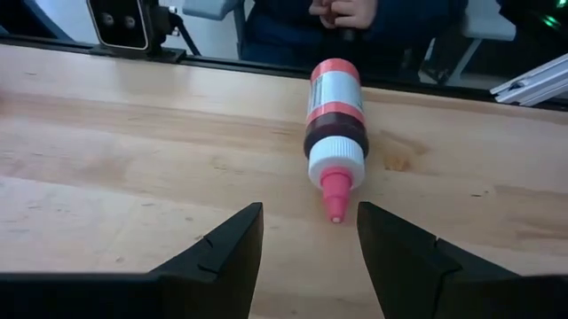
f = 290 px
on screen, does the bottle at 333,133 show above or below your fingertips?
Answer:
In the photo, the bottle at 333,133 is above the fingertips.
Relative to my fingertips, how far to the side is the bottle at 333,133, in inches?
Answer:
My estimate is 0.5 in right.
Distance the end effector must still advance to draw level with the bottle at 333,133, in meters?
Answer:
Roughly 0.043 m ahead of the tips.
